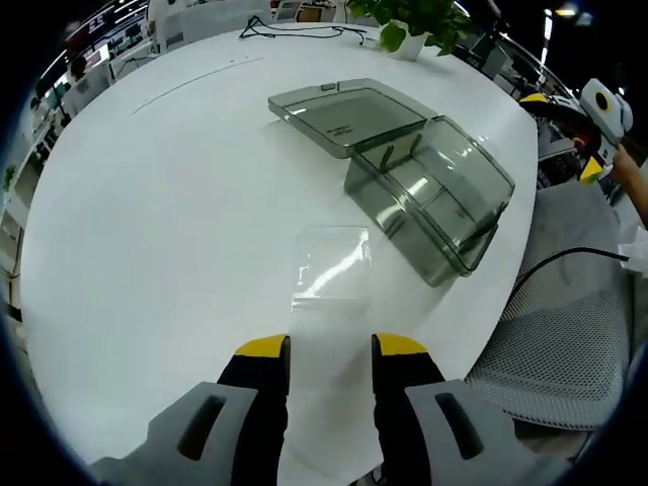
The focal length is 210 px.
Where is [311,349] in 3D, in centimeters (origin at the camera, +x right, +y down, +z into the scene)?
(-1.1, 6.8, 12.3)

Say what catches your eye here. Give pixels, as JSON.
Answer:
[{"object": "mesh chair", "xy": [547, 343]}, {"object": "short clear divider", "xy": [332, 262]}]

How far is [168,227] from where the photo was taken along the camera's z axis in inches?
5.50

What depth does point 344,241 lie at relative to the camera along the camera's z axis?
157 mm

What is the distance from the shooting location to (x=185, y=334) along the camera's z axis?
111mm

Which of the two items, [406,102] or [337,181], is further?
[406,102]

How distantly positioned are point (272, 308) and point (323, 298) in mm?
34

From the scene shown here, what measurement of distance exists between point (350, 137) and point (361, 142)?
0.090ft

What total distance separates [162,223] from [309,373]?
16.4 cm

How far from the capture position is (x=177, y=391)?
9.1 centimetres

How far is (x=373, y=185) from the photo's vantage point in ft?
0.455

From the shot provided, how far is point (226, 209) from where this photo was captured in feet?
0.506

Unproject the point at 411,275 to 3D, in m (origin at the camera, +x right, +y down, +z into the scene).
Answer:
(0.063, 0.026, 0.153)

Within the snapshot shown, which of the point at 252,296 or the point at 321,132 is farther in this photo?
the point at 321,132

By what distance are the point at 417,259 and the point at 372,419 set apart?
0.399 feet

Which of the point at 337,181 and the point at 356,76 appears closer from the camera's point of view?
the point at 337,181

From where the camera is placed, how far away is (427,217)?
4.72 inches

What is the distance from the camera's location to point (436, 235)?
0.116 m
